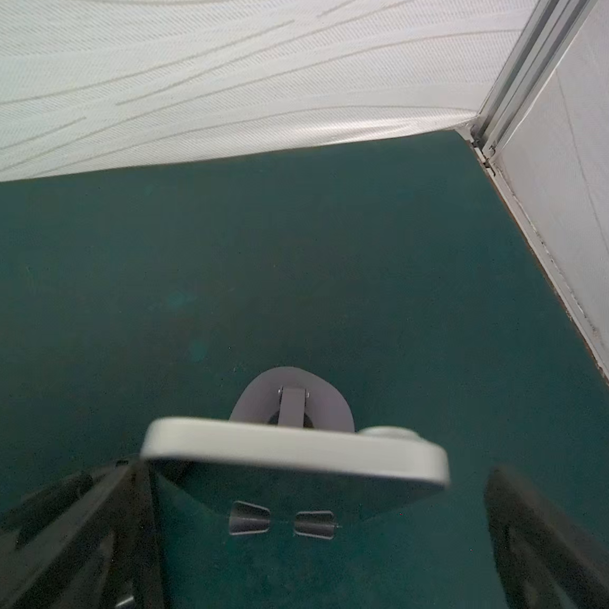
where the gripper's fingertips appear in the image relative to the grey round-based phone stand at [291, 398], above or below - Below.
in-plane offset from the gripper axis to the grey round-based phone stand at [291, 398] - 1.3 cm left / 8.3 cm down.
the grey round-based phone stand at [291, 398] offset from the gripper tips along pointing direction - 11.6 cm.
